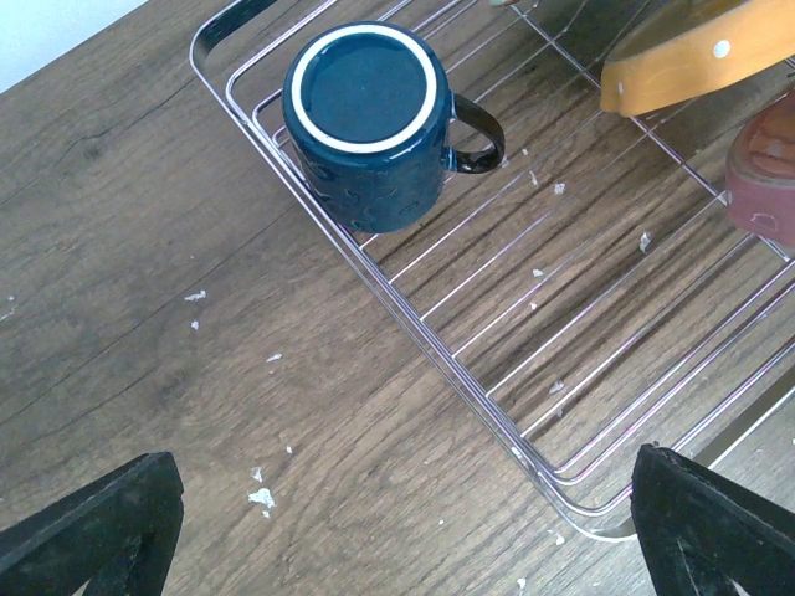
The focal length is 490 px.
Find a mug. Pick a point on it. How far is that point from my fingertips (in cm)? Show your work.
Where the fingertips would meet: at (405, 479), depth ≈ 9.5 cm
Mug: at (367, 118), depth ≈ 23.0 cm
Forward = object depth − fingertip depth = 23.0 − 9.5 = 13.5 cm
Right of the fingertips ≈ -1.7 cm
Down from the fingertips ≈ -12.2 cm
Straight-line distance = √(forward² + right² + down²) = √(13.5² + (-1.7)² + (-12.2)²) = 18.3 cm
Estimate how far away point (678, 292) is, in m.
0.32
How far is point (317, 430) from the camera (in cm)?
30.8
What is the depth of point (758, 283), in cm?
31.5
